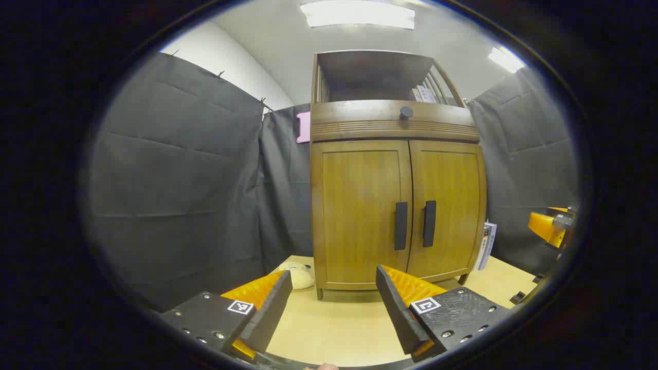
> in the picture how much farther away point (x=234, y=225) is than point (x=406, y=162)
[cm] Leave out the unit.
76.5
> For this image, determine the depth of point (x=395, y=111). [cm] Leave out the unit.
56.9
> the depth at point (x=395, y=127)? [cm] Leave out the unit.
56.7
